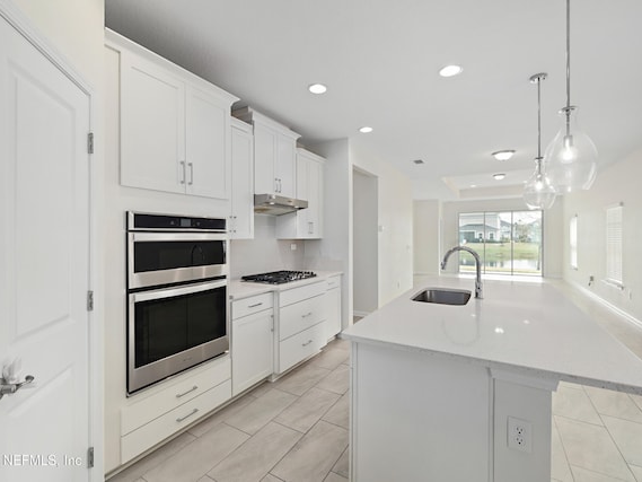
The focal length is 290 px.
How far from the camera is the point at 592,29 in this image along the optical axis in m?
1.88

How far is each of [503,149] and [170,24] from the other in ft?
15.2

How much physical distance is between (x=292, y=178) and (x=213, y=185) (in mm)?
1279

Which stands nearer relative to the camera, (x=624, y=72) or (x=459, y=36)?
(x=459, y=36)

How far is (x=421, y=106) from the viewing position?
3.04 meters

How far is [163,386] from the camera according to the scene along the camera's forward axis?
1856mm

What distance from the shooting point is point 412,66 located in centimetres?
231

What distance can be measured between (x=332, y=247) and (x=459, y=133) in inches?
88.0

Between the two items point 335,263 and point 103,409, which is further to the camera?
point 335,263

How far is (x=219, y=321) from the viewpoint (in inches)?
88.4

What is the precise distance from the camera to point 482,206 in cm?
998

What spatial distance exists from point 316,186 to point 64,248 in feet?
9.71

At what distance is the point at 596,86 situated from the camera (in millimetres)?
2598

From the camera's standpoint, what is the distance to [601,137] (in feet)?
13.0

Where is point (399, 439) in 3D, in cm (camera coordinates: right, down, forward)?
(37, 93, 138)

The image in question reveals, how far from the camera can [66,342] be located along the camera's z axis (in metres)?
1.24

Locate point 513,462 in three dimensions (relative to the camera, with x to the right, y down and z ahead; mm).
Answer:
(757, 869, 1159)

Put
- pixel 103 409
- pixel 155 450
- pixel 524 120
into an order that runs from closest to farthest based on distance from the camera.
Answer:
pixel 103 409, pixel 155 450, pixel 524 120

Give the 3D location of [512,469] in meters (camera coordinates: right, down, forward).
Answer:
(0.75, 0.89, 1.16)

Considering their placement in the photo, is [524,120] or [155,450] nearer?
[155,450]

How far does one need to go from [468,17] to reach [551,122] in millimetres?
2413

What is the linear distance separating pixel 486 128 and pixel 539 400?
11.3 ft

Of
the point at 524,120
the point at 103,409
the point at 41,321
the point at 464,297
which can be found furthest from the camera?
the point at 524,120
